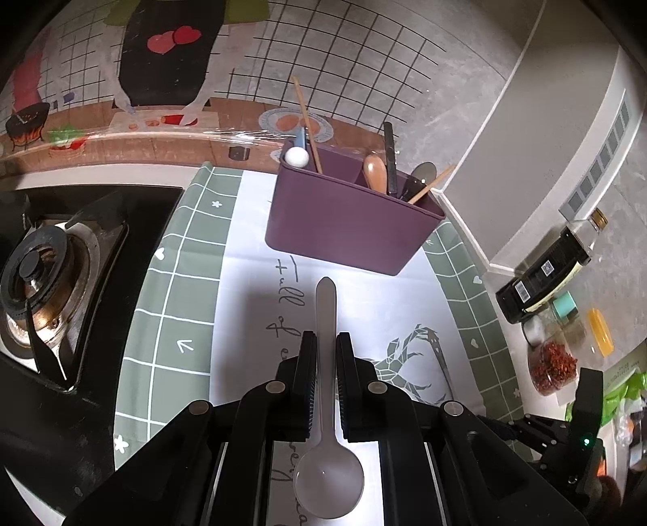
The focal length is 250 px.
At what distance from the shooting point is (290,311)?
241 millimetres

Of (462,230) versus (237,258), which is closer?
(237,258)

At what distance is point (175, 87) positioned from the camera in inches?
9.35

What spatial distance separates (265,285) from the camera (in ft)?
0.816

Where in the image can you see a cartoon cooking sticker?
(162, 61)

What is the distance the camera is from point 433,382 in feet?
0.779

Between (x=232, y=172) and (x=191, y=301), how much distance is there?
233mm

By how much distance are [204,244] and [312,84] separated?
0.878 ft

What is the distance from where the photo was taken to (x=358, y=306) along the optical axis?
27.3 centimetres

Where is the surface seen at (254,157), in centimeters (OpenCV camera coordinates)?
(-11.0, -18.4, 35.2)

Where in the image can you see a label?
[542, 279]

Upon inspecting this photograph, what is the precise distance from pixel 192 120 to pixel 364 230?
31.2 centimetres

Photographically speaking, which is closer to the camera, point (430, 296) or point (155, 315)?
point (155, 315)

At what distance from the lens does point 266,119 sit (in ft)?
1.039

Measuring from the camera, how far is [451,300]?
335mm

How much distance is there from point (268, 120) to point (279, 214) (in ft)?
0.620

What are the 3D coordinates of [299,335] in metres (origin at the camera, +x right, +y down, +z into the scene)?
(-0.023, 0.058, 0.228)

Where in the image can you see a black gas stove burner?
(37, 271)

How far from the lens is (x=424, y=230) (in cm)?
26.0

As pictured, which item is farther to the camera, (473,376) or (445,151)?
(445,151)
